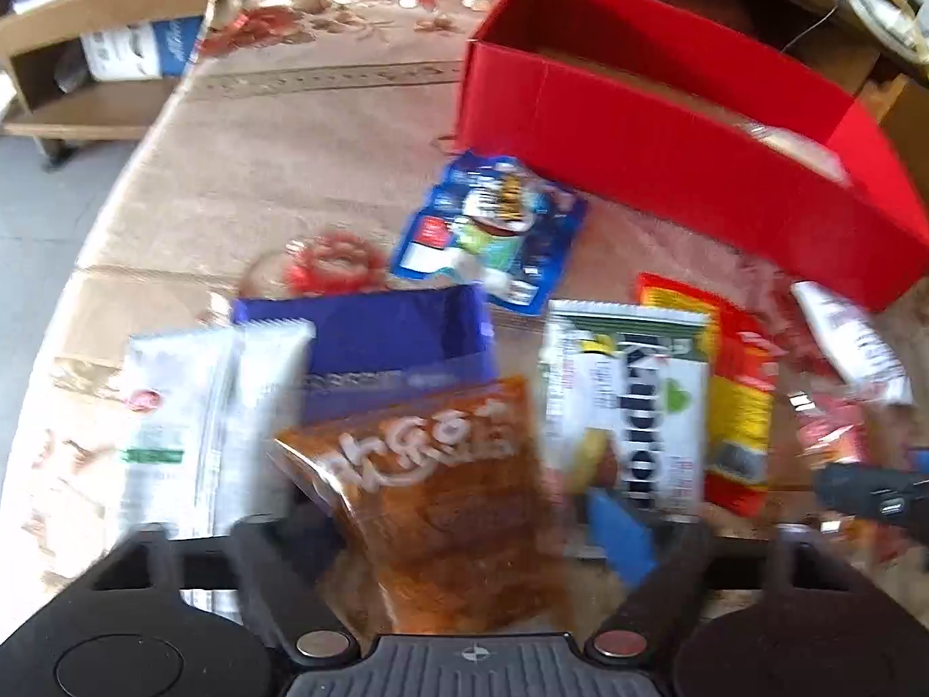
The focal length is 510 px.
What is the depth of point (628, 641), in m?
0.06
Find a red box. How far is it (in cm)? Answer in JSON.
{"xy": [586, 80], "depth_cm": 19.1}
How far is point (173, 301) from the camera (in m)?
0.18
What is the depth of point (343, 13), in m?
0.33
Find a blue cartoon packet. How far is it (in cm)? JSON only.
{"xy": [496, 226], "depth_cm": 20.7}
